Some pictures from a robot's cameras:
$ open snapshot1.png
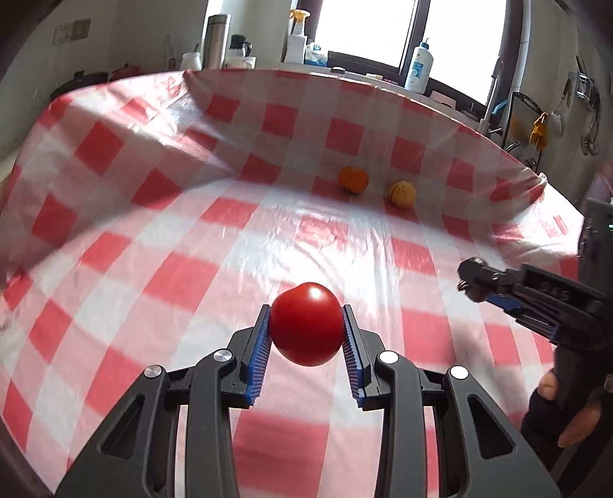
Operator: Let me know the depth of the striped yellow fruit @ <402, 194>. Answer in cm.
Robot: Its depth is about 33.6 cm.
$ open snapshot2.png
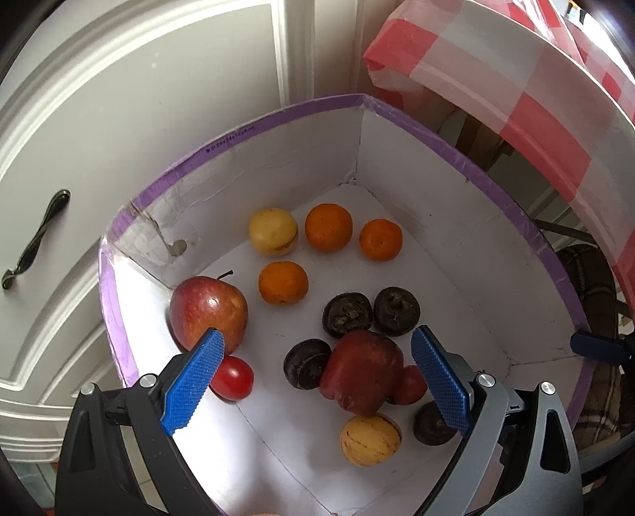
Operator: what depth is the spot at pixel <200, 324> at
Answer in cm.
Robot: 19.2 cm.
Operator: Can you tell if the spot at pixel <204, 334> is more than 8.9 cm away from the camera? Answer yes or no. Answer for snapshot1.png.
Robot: yes
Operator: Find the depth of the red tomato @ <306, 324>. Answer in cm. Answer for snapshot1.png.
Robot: I'd estimate 9.8 cm.
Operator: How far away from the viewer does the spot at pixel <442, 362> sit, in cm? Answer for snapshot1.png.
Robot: Depth: 16.7 cm.
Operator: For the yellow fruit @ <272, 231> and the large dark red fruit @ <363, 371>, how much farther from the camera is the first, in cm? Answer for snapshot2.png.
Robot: Roughly 6.4 cm.
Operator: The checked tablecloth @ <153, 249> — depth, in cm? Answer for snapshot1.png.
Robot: Estimated at 20.6 cm.
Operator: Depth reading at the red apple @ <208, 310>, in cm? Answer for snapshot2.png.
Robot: Around 19.5 cm.
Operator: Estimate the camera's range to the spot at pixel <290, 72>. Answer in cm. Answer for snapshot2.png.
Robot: Approximately 19.5 cm.
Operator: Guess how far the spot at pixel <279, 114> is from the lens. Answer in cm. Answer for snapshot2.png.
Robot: 18.7 cm, roughly.
